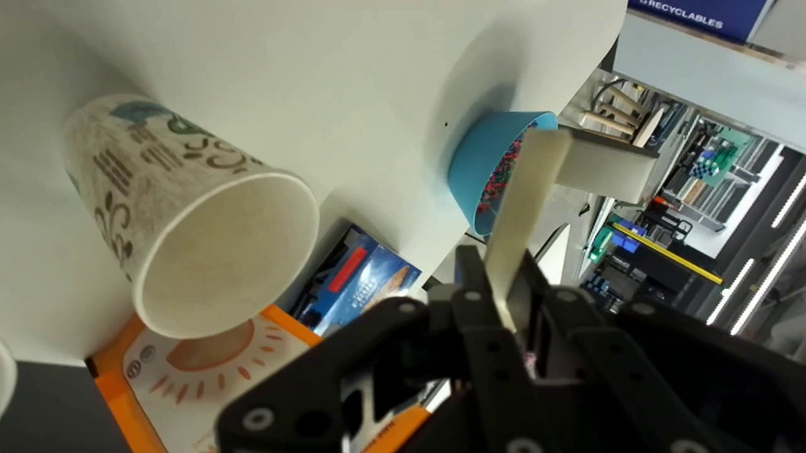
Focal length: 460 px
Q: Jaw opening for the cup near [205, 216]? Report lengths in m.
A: About 0.072m.
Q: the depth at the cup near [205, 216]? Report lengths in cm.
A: About 25.1cm.
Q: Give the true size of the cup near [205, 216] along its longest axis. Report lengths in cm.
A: About 12.5cm.
